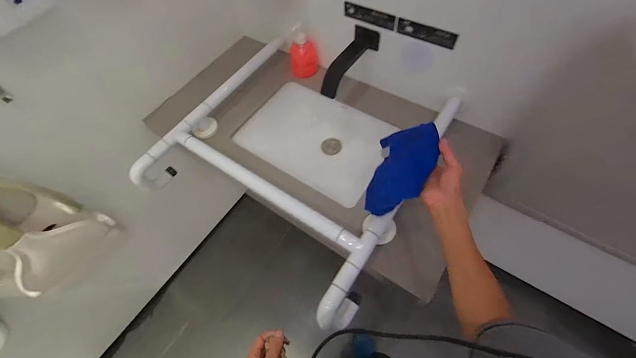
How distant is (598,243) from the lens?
0.72 m

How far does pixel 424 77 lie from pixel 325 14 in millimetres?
356

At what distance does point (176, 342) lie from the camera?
1.38 m

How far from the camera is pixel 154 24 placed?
2.776 ft

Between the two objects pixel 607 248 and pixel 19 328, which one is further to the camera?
pixel 19 328

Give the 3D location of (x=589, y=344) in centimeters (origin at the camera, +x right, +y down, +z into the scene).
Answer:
(116.1, 70.9, 118.7)

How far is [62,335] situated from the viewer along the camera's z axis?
4.049 feet

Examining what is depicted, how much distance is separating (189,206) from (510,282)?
1.60 metres

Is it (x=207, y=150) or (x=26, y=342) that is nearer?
(x=207, y=150)

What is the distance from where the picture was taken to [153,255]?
4.383 feet

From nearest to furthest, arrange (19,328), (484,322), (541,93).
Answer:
(484,322)
(541,93)
(19,328)

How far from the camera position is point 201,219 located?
4.821 feet

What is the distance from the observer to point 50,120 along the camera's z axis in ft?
2.44

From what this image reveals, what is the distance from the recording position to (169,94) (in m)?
1.00

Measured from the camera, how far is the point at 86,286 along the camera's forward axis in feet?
3.84

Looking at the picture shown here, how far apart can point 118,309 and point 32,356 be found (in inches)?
12.71

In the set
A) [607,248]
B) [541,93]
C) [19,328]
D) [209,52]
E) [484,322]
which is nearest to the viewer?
[484,322]

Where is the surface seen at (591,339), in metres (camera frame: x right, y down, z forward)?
(1.159, 0.679, 1.175)

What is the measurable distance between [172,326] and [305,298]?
0.68 m

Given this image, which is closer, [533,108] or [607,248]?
[533,108]

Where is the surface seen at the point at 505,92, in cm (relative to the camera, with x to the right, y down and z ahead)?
(45.5, -21.0, 67.6)

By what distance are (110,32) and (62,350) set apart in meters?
1.38

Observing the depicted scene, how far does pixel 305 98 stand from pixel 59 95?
679 mm
